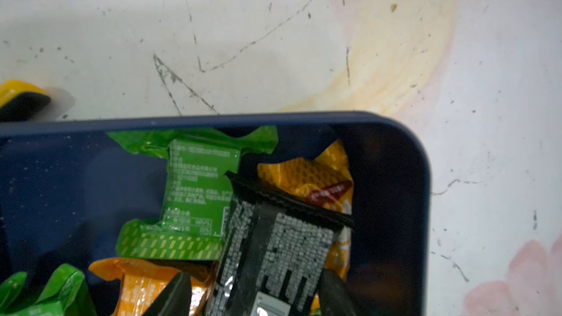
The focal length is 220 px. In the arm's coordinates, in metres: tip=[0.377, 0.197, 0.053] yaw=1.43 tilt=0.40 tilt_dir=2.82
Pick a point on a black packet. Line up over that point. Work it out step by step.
Black packet: at (276, 254)
Going straight down, the gripper lands at: (253, 284)
Gap right in the picture ≈ 0.009 m
Gap up in the picture ≈ 0.013 m
Picture right, in the arm's axes = (cos(yaw), sin(yaw)) = (cos(1.43), sin(1.43)) = (0.140, 0.990)
Picture up, in the arm's axes = (-sin(yaw), cos(yaw)) = (-0.990, 0.140)
Move = gap right × picture right + gap up × picture up = 0.009 × (0.140, 0.990) + 0.013 × (-0.990, 0.140) = (-0.012, 0.011) m
New position = tip + move = (0.377, 0.197) + (-0.012, 0.011) = (0.365, 0.208) m
Length of the move = √((-0.012)² + 0.011²) = 0.016 m
Lined up before the move (within 0.02 m)? 0.016 < 0.02, so yes
